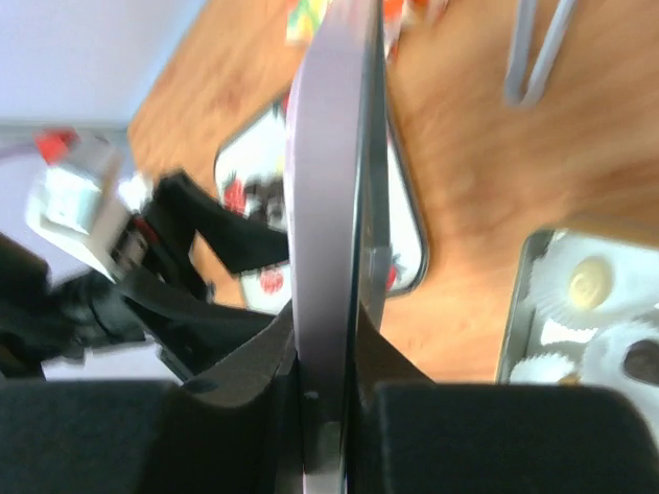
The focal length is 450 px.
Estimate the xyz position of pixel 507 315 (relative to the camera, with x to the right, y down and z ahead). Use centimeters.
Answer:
(15.3, 5.9, 38.1)

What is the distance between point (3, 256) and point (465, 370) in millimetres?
372

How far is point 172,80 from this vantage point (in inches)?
31.25

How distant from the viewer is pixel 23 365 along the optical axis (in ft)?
1.012

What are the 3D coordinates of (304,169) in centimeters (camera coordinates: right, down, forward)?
(-0.4, -1.3, 7.6)

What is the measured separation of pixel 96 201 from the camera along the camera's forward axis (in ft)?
0.836

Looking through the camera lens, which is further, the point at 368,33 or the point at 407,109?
the point at 407,109

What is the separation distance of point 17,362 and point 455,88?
15.47 inches

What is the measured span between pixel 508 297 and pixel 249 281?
0.413 metres

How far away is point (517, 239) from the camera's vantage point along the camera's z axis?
1.196ft

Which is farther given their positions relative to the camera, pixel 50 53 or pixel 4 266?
pixel 50 53

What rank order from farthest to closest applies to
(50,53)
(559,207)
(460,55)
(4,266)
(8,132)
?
(8,132) → (50,53) → (460,55) → (559,207) → (4,266)

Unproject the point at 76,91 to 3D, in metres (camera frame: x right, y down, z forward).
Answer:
(-0.457, -0.282, 0.826)

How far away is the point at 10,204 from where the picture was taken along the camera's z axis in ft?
2.837

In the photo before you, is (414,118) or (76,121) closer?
(414,118)

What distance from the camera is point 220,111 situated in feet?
2.257

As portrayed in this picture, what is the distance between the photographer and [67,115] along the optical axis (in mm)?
891

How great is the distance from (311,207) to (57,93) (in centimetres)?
92.1

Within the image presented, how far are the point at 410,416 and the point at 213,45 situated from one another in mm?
736

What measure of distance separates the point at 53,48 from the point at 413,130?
610 millimetres

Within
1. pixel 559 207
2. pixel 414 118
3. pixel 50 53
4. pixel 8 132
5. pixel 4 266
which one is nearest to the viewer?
pixel 4 266

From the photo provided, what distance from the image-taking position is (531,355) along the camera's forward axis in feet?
1.130

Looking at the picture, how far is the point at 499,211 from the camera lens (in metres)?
0.373
